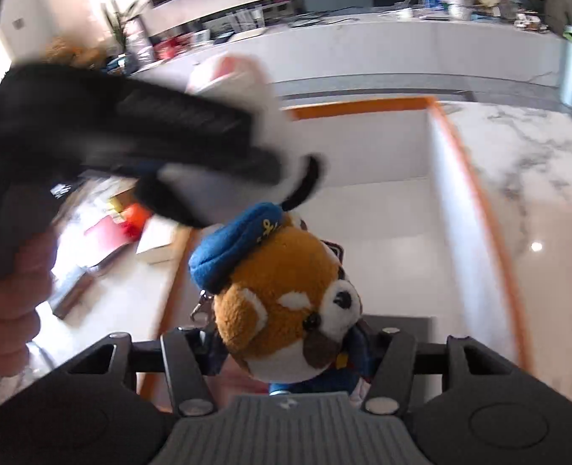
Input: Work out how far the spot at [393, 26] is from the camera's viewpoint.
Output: 1.25 metres
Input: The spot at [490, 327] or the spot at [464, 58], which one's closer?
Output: the spot at [490, 327]
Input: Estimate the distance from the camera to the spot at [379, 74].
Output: 1.47 metres
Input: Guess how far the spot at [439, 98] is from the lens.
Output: 1.21 metres
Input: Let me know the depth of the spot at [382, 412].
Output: 0.05 metres
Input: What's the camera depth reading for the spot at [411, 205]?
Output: 0.33 metres
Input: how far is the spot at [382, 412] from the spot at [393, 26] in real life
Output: 1.67 metres
